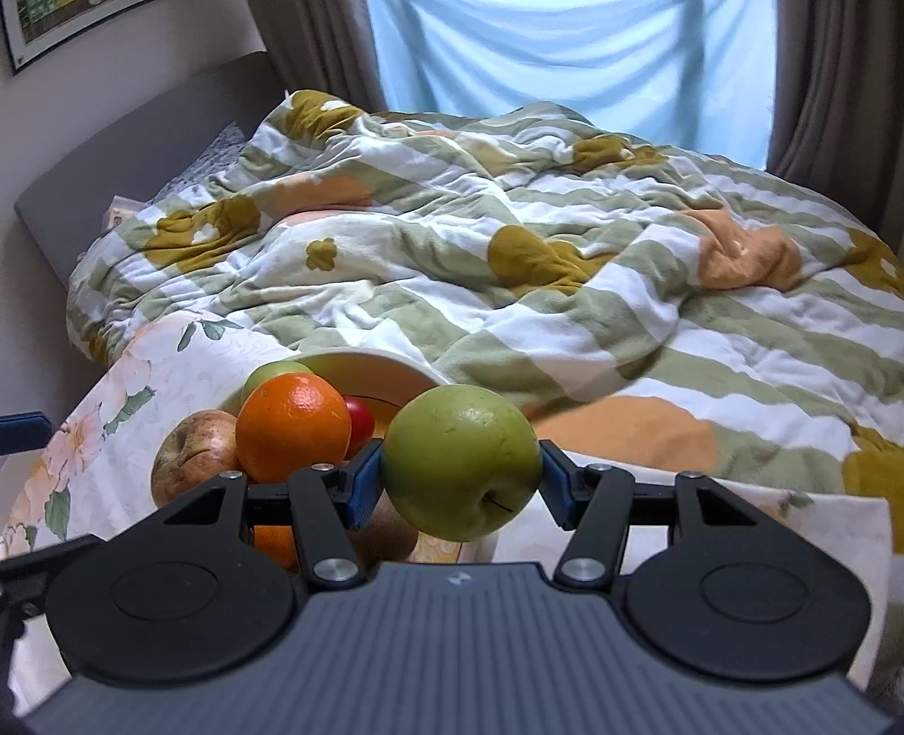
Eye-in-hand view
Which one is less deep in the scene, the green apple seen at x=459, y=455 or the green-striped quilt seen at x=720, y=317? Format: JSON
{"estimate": "green apple"}

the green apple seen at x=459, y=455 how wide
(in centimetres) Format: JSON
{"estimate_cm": 5}

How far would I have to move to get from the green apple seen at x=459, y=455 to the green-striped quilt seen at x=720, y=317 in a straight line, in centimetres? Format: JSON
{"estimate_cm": 55}

